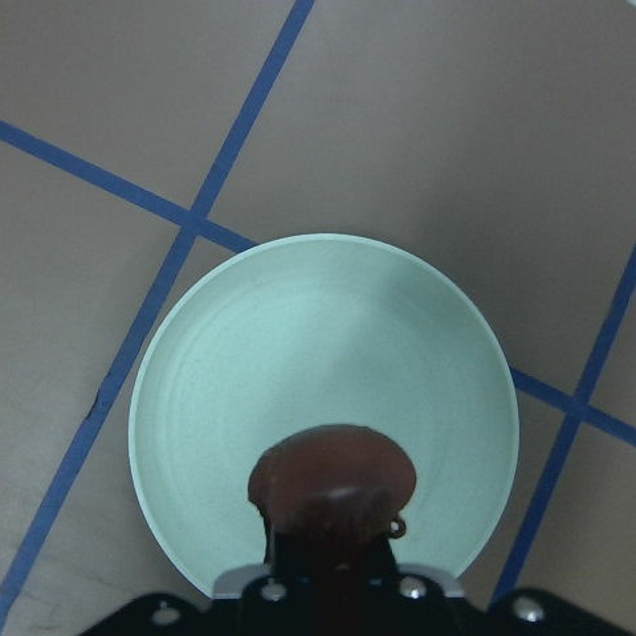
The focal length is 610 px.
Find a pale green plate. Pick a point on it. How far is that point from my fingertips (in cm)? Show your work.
Where the fingertips would meet: at (323, 540), depth ≈ 16.0 cm
Pale green plate: at (313, 330), depth ≈ 33.3 cm
Forward = object depth − fingertip depth = 33.3 − 16.0 = 17.3 cm
Right of the fingertips ≈ 0.7 cm
Down from the fingertips ≈ -5.1 cm
Total distance = √(forward² + right² + down²) = √(17.3² + 0.7² + (-5.1)²) = 18.0 cm
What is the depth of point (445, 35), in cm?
35.5
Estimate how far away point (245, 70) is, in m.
0.34
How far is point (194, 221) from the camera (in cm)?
33.3
